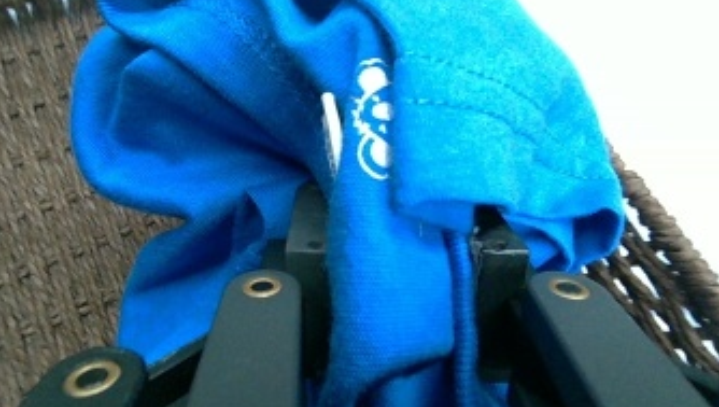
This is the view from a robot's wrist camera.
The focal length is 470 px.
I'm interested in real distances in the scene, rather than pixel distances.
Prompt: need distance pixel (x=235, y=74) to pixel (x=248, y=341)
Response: 5.6 cm

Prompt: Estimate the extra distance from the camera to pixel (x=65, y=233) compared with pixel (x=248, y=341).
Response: 14.0 cm

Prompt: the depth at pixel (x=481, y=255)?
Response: 7.8 cm

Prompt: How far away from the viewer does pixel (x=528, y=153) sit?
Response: 9.1 cm

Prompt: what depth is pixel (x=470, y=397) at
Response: 7.8 cm

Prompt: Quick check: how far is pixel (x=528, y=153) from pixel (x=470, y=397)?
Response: 4.6 cm

